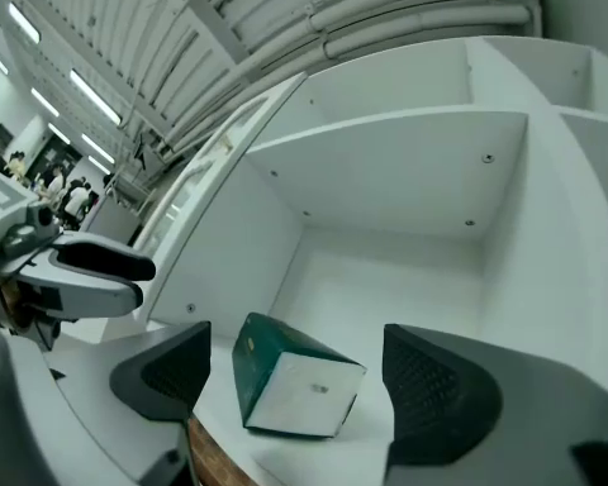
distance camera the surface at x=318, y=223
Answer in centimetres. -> 45.4 cm
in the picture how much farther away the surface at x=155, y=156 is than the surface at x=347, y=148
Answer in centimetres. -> 247.5 cm
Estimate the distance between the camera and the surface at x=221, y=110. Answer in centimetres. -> 136.9 cm
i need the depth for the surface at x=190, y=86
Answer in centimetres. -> 160.9 cm
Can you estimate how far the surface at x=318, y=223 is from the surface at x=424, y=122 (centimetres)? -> 32.0 cm
